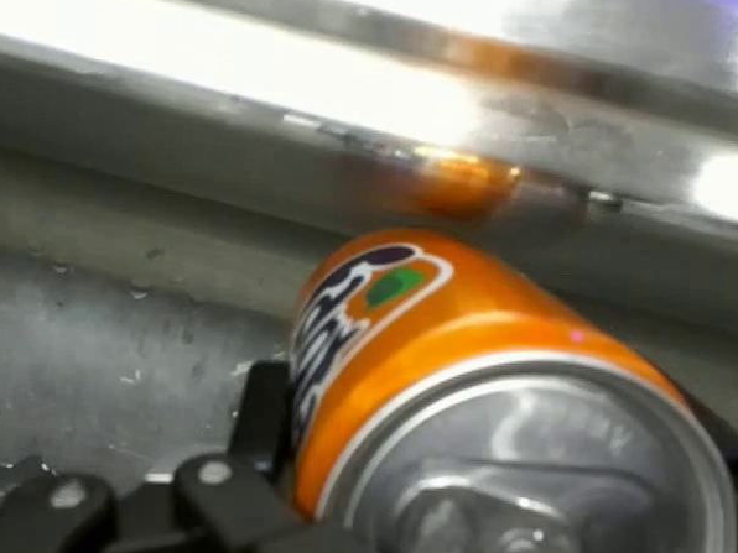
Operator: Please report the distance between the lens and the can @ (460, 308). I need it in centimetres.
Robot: Approximately 14.2 centimetres.
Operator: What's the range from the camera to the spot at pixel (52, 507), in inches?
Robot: Depth: 4.3 inches.
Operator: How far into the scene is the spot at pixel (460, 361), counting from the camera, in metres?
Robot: About 0.127 metres.
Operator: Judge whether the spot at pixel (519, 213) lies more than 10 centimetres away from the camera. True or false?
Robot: true
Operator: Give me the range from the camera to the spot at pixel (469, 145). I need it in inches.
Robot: The depth is 6.7 inches.
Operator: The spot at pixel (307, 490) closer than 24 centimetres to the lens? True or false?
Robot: true
